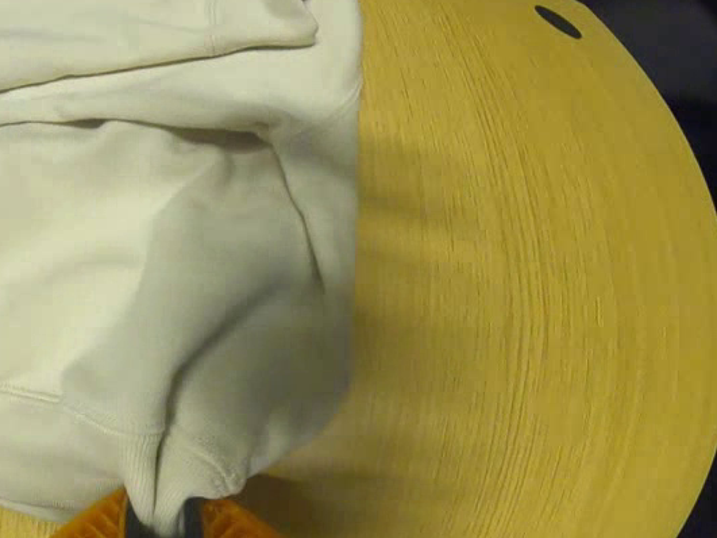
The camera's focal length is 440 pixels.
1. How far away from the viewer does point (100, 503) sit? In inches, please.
4.1
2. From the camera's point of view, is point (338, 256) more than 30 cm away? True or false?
false
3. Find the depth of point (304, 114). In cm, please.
19.7
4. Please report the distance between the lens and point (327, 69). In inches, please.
8.4
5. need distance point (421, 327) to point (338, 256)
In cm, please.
5.2
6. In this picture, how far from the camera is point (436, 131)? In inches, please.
9.2
